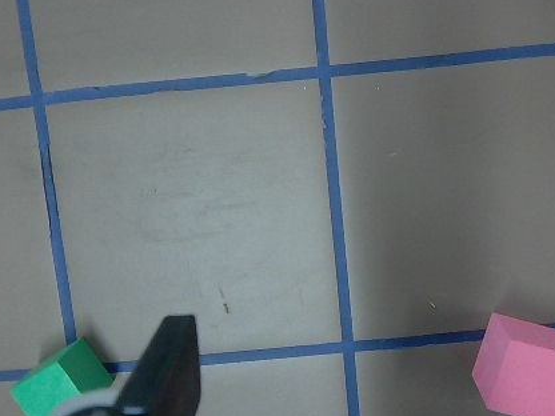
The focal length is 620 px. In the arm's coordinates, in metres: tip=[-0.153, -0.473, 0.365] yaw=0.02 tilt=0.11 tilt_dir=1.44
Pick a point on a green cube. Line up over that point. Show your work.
Green cube: at (72, 372)
Going straight down, the gripper lands at: (358, 176)
Error right in the image: about -0.231 m
Error up in the image: about -0.149 m
Image right, in the arm's axes = (cos(yaw), sin(yaw)) = (cos(0.02), sin(0.02)) = (1.000, 0.020)
Image up, in the arm's axes = (-sin(yaw), cos(yaw)) = (-0.020, 1.000)
Move = error right * image right + error up * image up = -0.231 * (1.000, 0.020) + (-0.149) * (-0.020, 1.000) = (-0.228, -0.154) m
Target = tip + move = (-0.153, -0.473) + (-0.228, -0.154) = (-0.381, -0.627) m
Distance to move = sqrt((-0.228)^2 + (-0.154)^2) = 0.275 m
Lined up before the move (within 0.02 m)? 0.275 >= 0.02, so no
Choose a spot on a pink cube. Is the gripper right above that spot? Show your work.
Pink cube: at (523, 363)
Going straight down, the gripper lands at: (358, 176)
Error right in the image: about 0.121 m
Error up in the image: about -0.136 m
Image right, in the arm's axes = (cos(yaw), sin(yaw)) = (cos(0.02), sin(0.02)) = (1.000, 0.020)
Image up, in the arm's axes = (-sin(yaw), cos(yaw)) = (-0.020, 1.000)
Move = error right * image right + error up * image up = 0.121 * (1.000, 0.020) + (-0.136) * (-0.020, 1.000) = (0.124, -0.134) m
Target = tip + move = (-0.153, -0.473) + (0.124, -0.134) = (-0.029, -0.607) m
Distance to move = sqrt(0.124^2 + (-0.134)^2) = 0.183 m
Lined up (within 0.02 m)? 0.183 >= 0.02, so no
